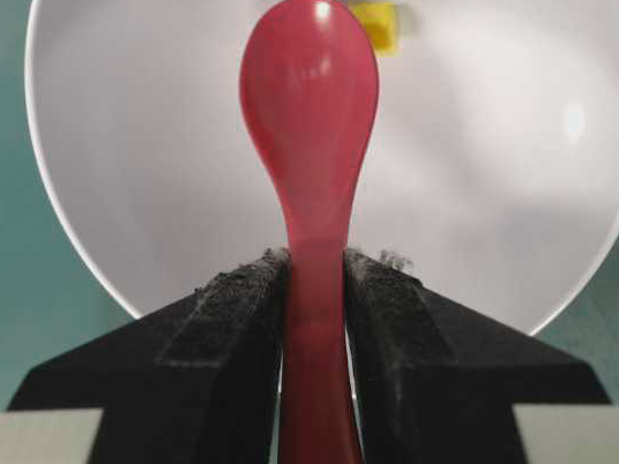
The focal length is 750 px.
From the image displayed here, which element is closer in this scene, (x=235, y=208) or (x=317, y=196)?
(x=317, y=196)

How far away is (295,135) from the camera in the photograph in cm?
17.0

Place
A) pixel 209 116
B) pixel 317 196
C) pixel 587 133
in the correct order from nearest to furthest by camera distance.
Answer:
pixel 317 196 → pixel 587 133 → pixel 209 116

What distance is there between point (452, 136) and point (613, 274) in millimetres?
81

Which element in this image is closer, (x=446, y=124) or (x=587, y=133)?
(x=587, y=133)

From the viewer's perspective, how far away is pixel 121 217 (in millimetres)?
214

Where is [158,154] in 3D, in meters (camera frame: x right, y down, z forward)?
(-0.045, -0.023, 0.224)

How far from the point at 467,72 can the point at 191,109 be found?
0.276ft

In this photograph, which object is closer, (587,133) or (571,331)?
(587,133)

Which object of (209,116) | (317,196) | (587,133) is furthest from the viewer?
(209,116)

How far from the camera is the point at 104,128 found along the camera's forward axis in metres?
0.209

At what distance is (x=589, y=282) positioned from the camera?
10.37 inches

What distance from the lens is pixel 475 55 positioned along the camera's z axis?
0.723ft

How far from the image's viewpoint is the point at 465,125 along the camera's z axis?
23.1cm

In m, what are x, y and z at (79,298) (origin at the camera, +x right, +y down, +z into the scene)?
(-0.090, 0.026, 0.295)

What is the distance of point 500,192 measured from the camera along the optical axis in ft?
0.735

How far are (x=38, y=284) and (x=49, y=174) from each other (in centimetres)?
11.2

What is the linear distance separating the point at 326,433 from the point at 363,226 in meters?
0.106

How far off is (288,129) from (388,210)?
7.9 cm

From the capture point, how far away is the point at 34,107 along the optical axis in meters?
0.190

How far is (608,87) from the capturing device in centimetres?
18.7

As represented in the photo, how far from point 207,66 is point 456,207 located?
88mm

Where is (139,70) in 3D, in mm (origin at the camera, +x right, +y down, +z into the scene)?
(-48, -46, 213)
